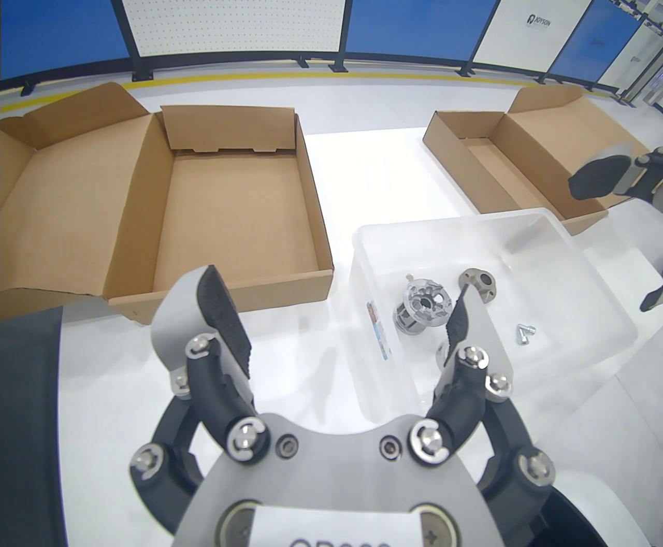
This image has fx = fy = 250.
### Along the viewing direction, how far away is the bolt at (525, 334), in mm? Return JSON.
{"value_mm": 334}

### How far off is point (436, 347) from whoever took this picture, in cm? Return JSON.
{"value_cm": 30.8}

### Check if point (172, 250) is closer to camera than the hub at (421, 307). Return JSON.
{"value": false}

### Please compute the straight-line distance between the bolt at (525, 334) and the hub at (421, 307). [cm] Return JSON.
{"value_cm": 18.9}

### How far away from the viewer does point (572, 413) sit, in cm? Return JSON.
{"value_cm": 29.0}

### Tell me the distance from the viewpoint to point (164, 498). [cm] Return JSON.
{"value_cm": 6.0}

